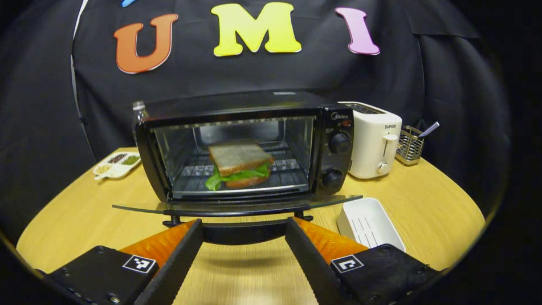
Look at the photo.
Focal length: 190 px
Input: Please report the distance between the lens and pixel column 290, row 268. Reply in plain English.
Output: About 203 millimeters.
Input: Compare the depth of the black electric oven seen at column 334, row 154 and the small divided dish seen at column 117, row 165. Which is farther? Reply in plain English.
Output: The small divided dish is the farther one.
Input: Is the white toaster seen at column 374, row 143 nearer the camera than the dark door handle seen at column 240, row 232 is? Write 1 for yes and 0 for no.
Output: 0
